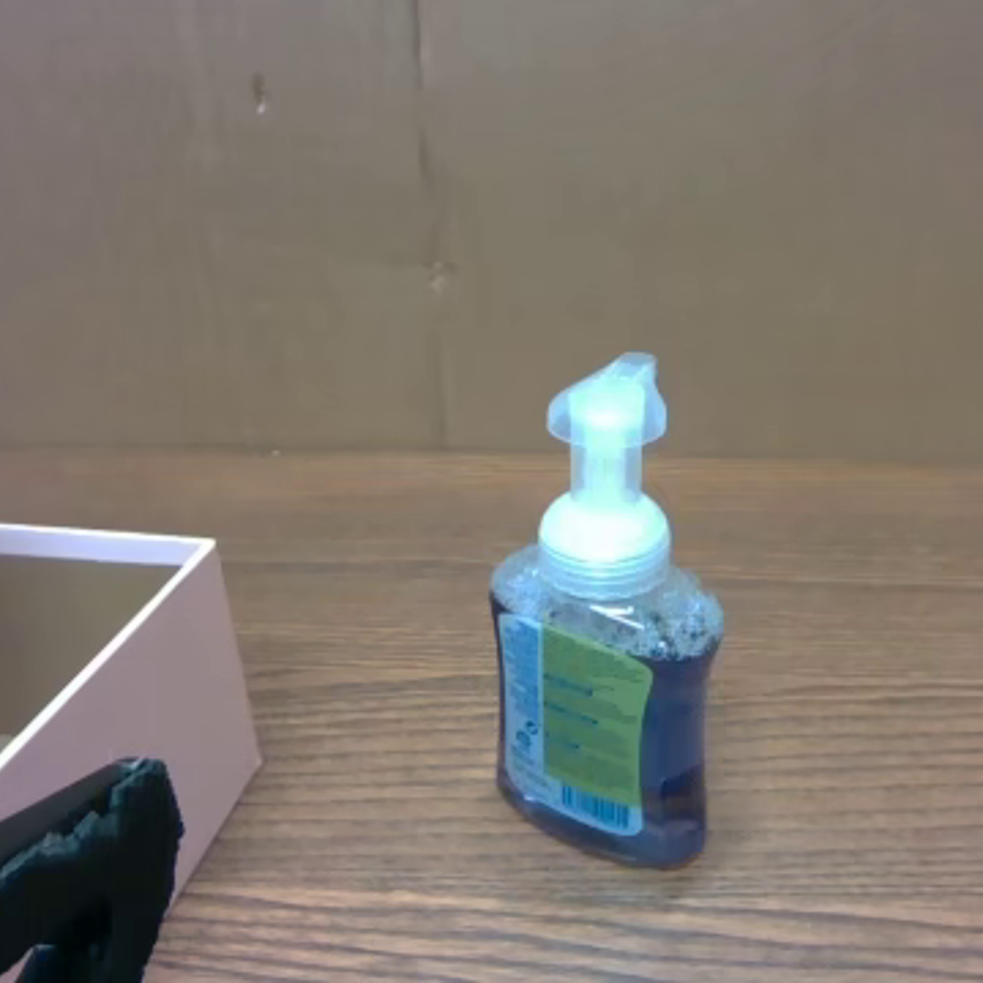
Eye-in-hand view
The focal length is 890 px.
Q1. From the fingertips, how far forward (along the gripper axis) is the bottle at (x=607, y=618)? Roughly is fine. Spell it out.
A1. sixteen centimetres

